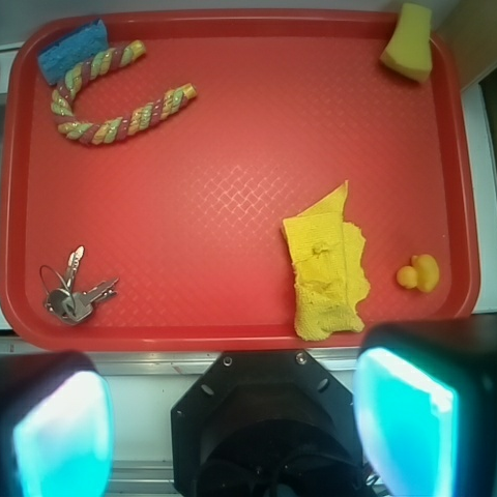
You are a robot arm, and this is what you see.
A straight line from the keys at 72,295 to the yellow sponge at 409,40 would be 37.2 centimeters long.
The width of the blue sponge at 72,49 is 2.7 centimeters.
The distance from the camera to the small duck is 28.7 centimeters.
